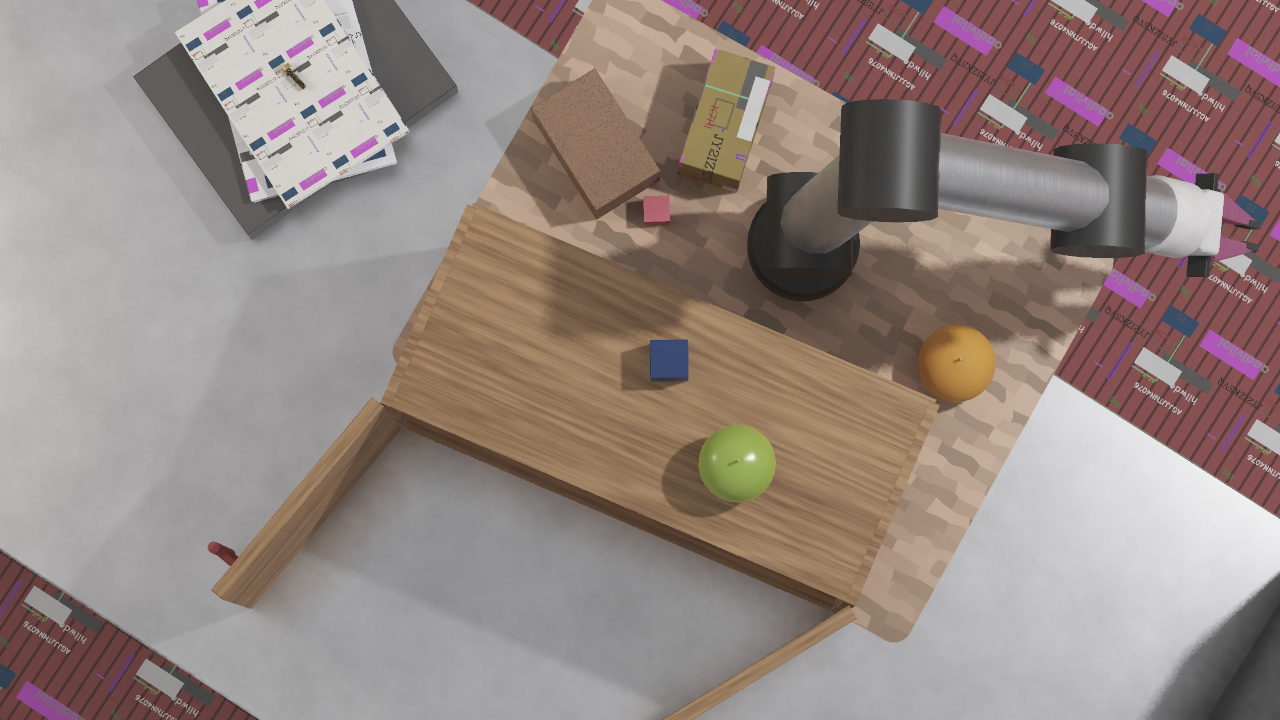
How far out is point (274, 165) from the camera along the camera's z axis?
3.482m

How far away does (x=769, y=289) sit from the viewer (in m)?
3.523

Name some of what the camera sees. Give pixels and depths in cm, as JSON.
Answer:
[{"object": "book", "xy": [277, 106], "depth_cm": 348.8}, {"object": "box", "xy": [595, 143], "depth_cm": 348.1}]

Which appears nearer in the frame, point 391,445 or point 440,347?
point 440,347

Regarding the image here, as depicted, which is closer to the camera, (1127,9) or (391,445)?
(391,445)

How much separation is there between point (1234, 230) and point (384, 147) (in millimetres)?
1150

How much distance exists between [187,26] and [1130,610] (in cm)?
108.1

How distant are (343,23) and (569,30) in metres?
0.706

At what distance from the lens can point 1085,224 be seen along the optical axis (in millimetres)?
3149

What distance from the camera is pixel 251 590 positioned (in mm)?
3385

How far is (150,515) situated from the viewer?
3.508 metres

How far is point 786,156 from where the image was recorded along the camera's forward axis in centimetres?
354.5

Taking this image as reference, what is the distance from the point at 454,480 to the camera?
3512 mm

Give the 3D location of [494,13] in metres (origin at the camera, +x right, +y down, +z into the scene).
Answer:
(-0.170, -0.404, 4.183)

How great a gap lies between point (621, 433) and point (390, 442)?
33.7 centimetres

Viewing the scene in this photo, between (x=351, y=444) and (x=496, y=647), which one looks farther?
(x=496, y=647)

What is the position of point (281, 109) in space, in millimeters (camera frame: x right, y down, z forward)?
(-348, -243, 3487)

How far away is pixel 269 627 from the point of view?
349.7 centimetres
